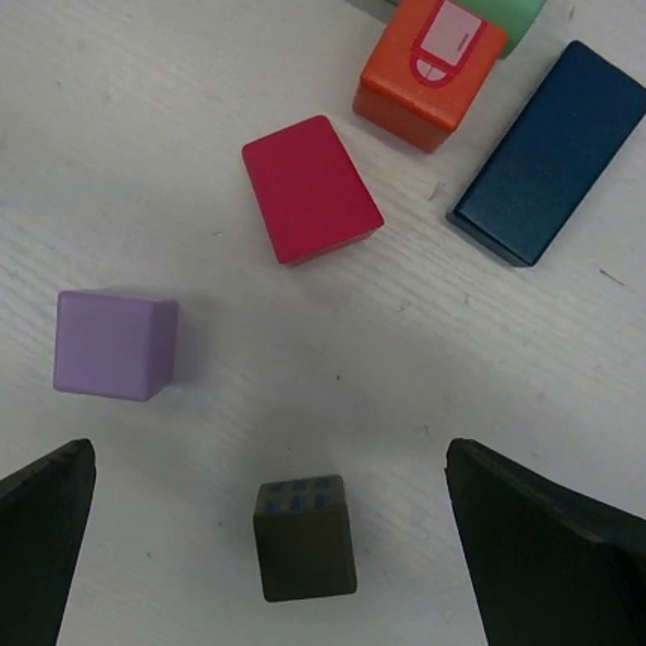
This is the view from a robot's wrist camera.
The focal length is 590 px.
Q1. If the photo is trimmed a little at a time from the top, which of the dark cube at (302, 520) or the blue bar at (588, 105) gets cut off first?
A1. the blue bar

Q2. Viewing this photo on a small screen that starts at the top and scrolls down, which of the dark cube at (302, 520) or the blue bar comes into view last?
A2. the dark cube

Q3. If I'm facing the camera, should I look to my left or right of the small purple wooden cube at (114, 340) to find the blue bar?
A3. left

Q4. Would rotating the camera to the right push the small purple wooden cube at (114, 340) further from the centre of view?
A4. yes

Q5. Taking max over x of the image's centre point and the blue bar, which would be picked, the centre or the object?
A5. the object

